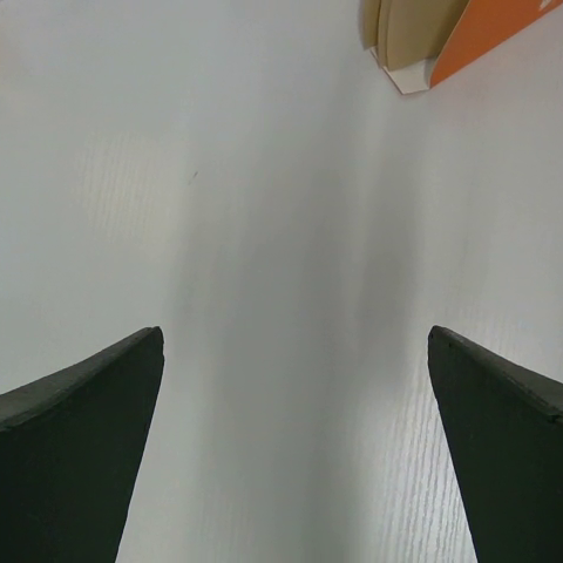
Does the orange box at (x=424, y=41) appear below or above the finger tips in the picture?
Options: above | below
above
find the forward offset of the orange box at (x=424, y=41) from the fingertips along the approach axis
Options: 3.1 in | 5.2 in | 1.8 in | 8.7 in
8.7 in
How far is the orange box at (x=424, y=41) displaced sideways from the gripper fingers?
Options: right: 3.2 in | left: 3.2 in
right: 3.2 in
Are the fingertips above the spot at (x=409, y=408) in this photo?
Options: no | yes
yes
